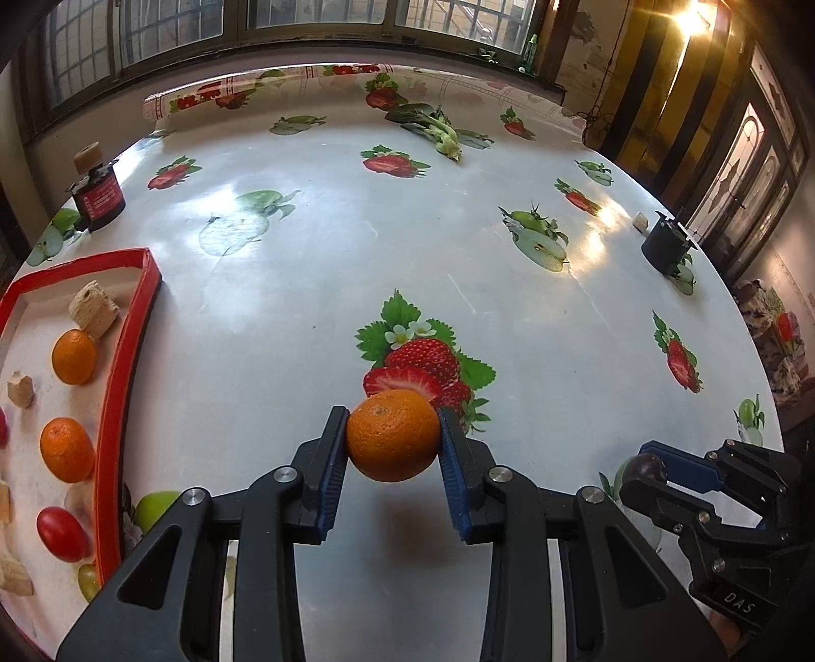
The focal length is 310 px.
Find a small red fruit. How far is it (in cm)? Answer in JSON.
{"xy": [380, 380], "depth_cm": 16.4}
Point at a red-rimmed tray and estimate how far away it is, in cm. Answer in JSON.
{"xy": [123, 364], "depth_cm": 12.2}
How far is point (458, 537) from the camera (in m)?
0.121
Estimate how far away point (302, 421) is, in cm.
14.5
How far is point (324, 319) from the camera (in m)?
0.181
